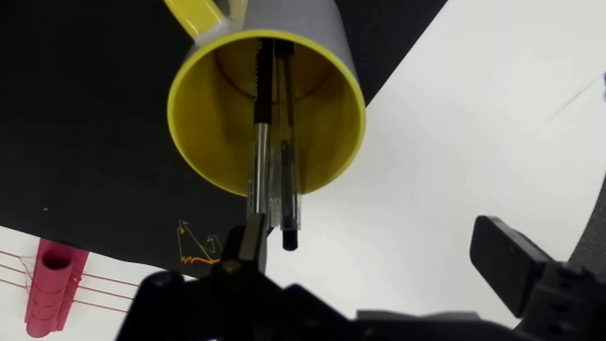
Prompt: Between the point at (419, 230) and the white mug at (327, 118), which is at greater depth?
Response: point at (419, 230)

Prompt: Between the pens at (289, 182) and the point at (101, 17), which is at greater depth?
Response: point at (101, 17)

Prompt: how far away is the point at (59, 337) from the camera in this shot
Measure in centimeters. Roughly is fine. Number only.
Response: 51

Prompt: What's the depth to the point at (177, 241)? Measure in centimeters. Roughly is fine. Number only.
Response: 38

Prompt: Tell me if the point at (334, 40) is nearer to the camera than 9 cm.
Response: No

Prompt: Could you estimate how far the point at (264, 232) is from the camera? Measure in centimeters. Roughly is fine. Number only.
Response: 14

